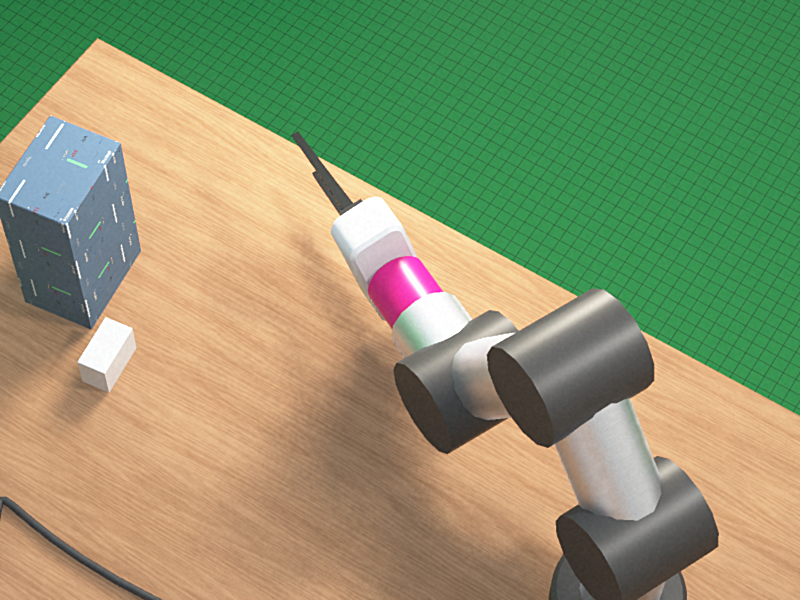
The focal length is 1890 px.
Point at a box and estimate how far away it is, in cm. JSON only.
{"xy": [70, 221], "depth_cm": 151.4}
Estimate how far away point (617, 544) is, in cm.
135.3
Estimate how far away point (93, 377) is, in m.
1.61
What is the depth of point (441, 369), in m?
1.46
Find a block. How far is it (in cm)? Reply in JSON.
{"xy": [107, 354], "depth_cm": 159.8}
